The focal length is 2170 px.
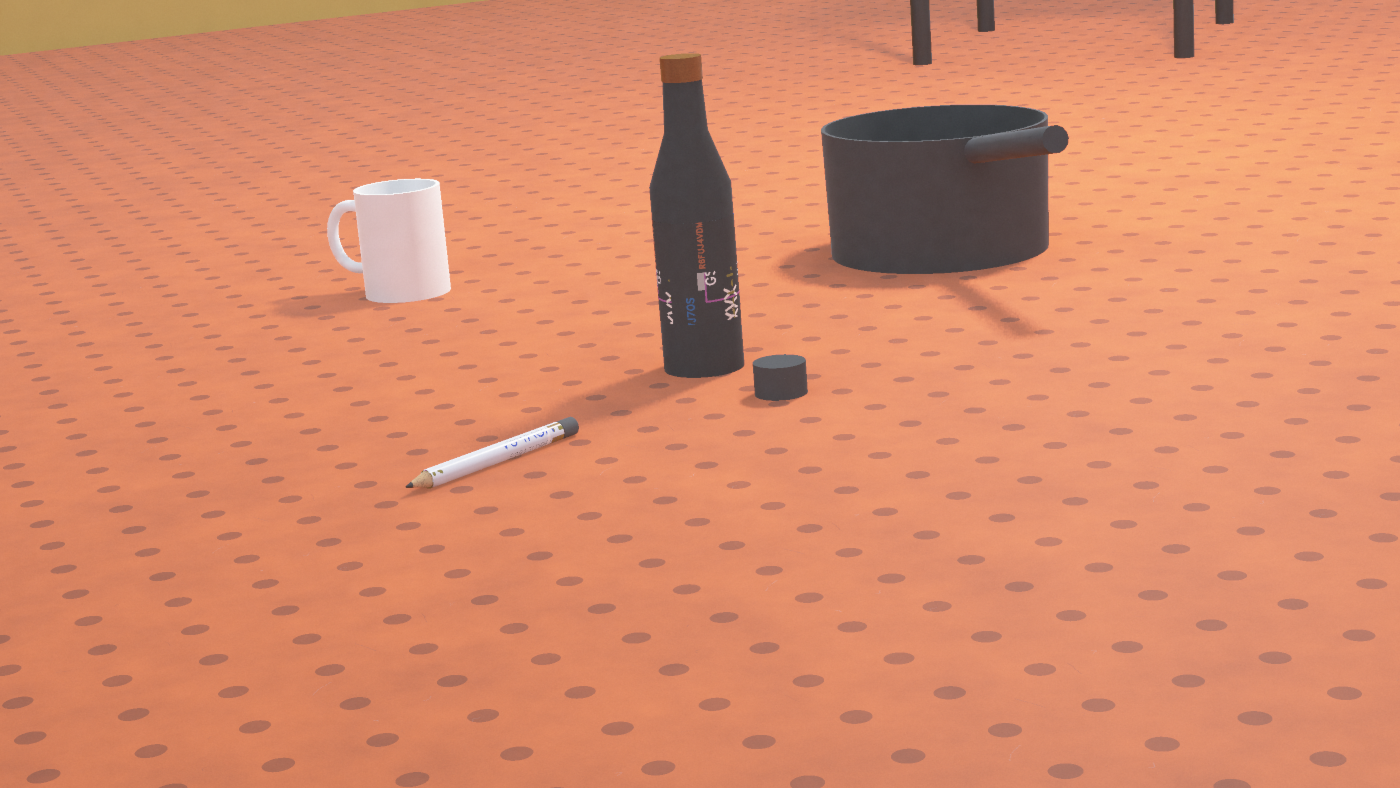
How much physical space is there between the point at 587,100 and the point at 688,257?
1.56 meters

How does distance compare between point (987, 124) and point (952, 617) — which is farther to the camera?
point (987, 124)

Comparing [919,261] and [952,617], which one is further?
[919,261]

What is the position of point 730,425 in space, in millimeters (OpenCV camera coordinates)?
(21, 21, 1467)

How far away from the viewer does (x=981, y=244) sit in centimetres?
185.6

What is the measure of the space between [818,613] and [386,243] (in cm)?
87.7

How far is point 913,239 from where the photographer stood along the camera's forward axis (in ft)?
6.09

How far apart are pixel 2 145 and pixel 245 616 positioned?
2109mm

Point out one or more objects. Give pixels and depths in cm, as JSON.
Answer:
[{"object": "cylinder", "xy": [780, 377], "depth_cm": 151.2}, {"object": "pot", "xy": [939, 187], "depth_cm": 183.8}]

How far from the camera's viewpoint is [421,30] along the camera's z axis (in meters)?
4.25

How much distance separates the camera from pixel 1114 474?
4.283 feet

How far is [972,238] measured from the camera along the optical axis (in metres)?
1.85

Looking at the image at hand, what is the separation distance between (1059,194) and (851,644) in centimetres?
115.9

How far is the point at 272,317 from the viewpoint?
6.209 ft

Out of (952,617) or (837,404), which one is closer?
(952,617)

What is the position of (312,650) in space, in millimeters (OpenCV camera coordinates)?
(-201, 133, 1129)

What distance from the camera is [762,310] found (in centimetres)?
178.0

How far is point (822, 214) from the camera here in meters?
2.15
